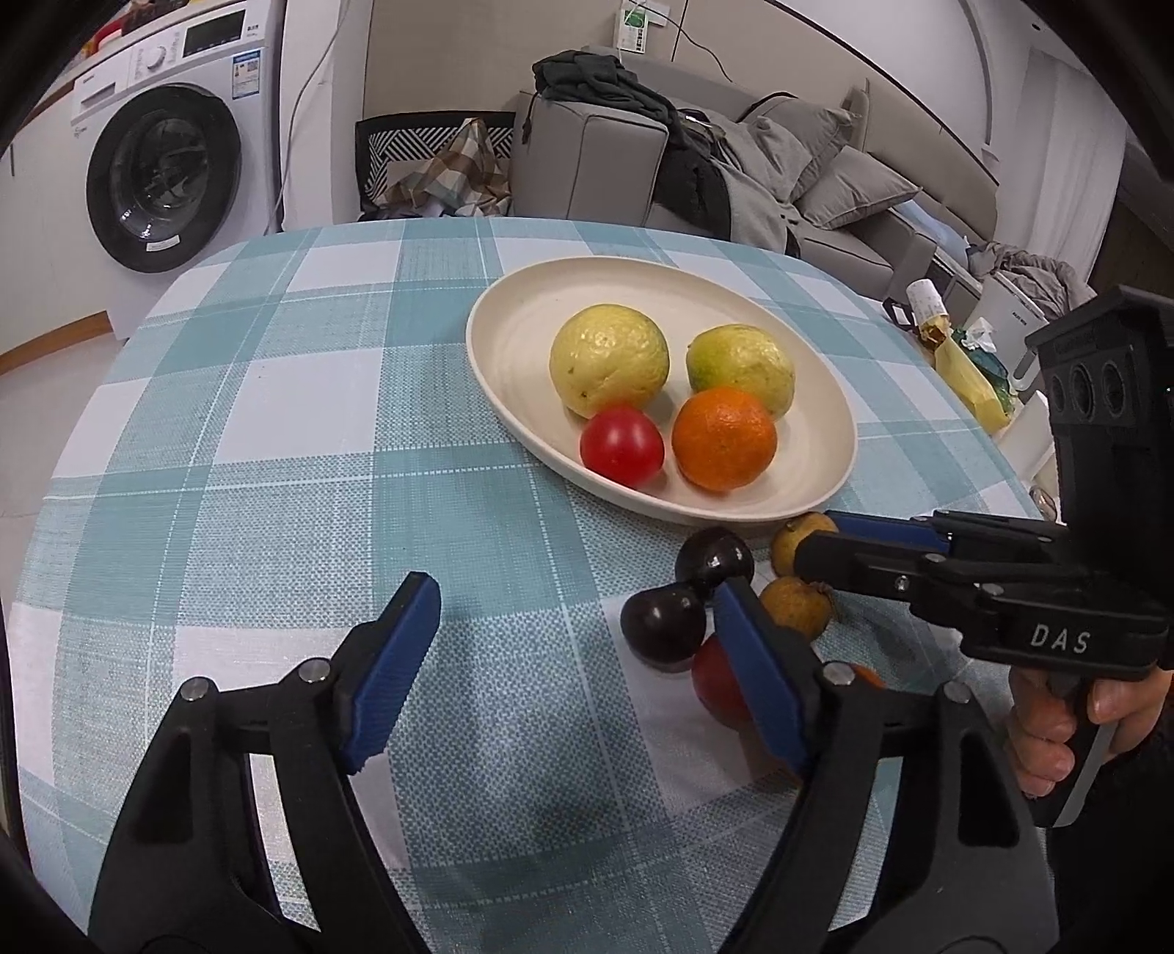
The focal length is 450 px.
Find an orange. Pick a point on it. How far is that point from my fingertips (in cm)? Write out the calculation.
Where the fingertips would meet: pixel (574, 578), depth ≈ 13.1 cm
Orange: pixel (723, 432), depth ≈ 15.7 cm
Ahead = object depth − fingertip depth = 15.7 − 13.1 = 2.6 cm
Right of the fingertips ≈ 5.4 cm
Down from the fingertips ≈ -4.5 cm
Distance = √(ahead² + right² + down²) = √(2.6² + 5.4² + (-4.5)²) = 7.5 cm
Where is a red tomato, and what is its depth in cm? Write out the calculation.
Location: (621, 445)
Opposite edges: (586, 426), (662, 464)
Span in the image = √((662 − 586)² + (464 − 426)²) = 85 px
Actual span ≈ 3.0 cm
Depth = focal length × actual span / span in the image = 450 × 3.0 / 85 = 15.9 cm
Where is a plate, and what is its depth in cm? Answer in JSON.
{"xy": [515, 319], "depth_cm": 22.7}
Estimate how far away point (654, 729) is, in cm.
11.8
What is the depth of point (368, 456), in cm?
16.7
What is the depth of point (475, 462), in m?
0.174
